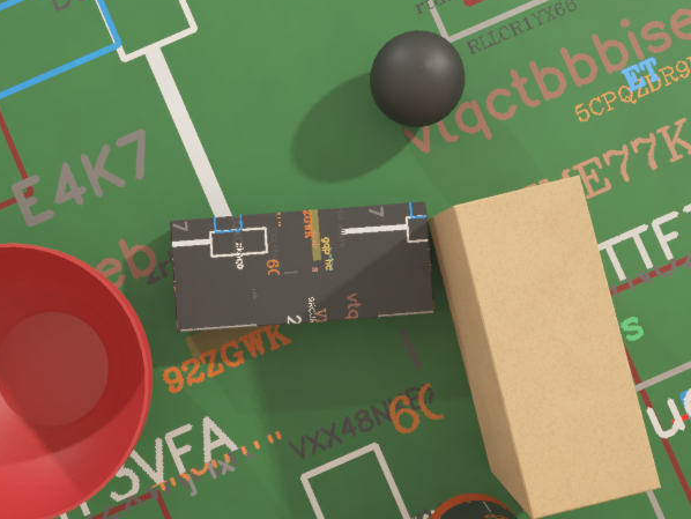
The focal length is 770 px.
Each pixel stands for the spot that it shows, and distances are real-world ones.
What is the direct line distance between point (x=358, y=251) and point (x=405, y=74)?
10.5 cm
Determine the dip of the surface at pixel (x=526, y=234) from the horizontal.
0°
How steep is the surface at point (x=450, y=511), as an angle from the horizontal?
90°
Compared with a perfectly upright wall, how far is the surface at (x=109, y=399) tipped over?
51°
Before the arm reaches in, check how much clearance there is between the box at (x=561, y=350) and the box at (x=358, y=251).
0.4 cm
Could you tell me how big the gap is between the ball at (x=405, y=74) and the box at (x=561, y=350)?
5.4 cm
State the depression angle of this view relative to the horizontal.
88°
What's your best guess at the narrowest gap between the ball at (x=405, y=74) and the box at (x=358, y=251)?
4.5 cm
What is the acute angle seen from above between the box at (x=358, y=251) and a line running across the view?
4°
